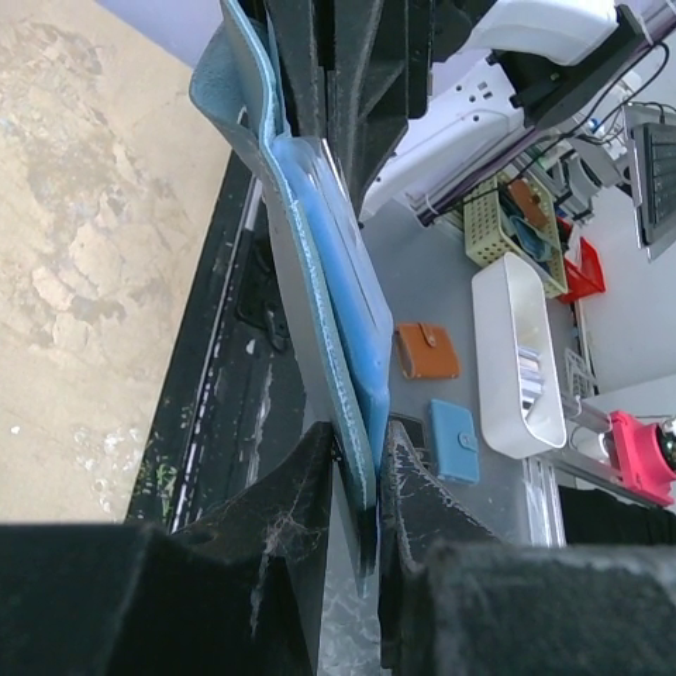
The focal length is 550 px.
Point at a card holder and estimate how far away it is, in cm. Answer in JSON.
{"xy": [426, 348], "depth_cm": 76.2}
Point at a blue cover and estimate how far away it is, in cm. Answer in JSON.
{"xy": [457, 451], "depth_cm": 72.1}
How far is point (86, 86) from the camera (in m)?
0.594
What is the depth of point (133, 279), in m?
0.535
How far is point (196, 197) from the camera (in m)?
0.635
